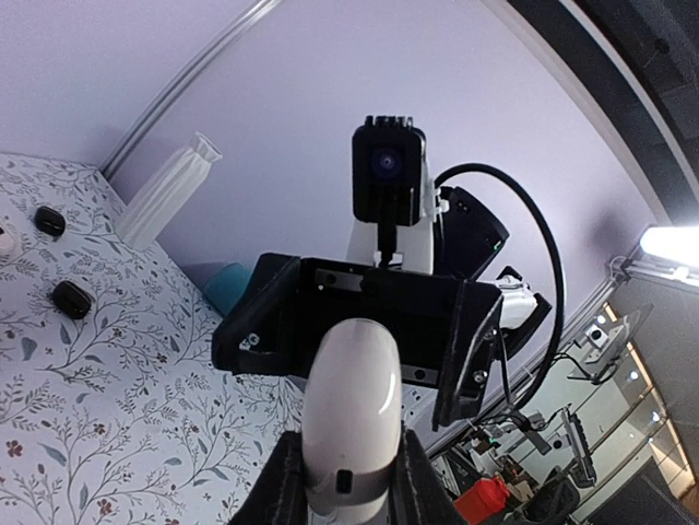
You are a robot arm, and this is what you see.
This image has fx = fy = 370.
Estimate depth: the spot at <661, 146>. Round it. around 1.73 metres
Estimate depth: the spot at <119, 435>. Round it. around 0.31 metres
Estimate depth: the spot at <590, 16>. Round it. around 1.35 metres
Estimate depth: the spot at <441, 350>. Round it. around 0.20 metres
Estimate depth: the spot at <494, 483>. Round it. around 0.69 metres
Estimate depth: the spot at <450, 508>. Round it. around 0.06 metres
